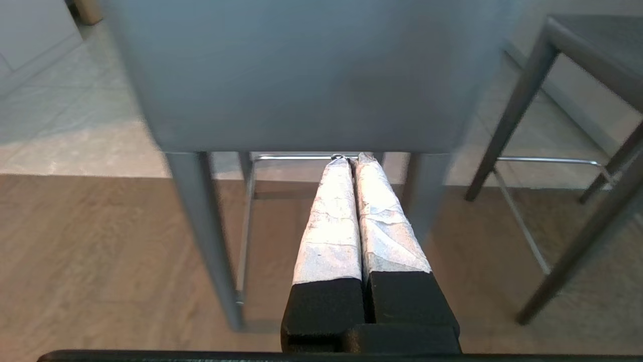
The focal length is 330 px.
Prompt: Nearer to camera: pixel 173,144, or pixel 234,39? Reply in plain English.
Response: That's pixel 234,39.

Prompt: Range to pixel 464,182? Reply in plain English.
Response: The camera is 110.5 cm from pixel 464,182.

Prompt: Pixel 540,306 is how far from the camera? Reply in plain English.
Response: The camera is 71.6 cm from pixel 540,306.

